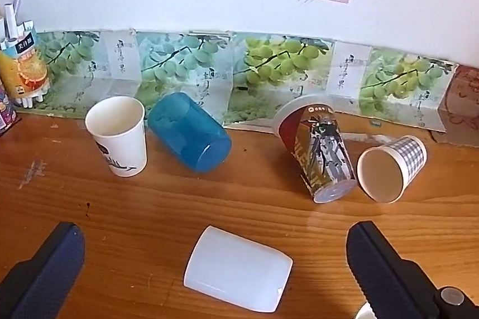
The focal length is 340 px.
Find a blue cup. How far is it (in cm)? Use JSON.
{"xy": [187, 131], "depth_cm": 41.8}
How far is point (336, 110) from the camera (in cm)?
51.8
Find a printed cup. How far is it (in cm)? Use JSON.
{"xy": [305, 123], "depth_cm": 39.5}
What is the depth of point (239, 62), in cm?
52.9
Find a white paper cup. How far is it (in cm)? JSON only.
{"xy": [113, 121], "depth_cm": 41.0}
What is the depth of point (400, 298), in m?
0.071
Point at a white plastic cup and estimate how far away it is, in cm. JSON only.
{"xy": [234, 269], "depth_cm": 28.9}
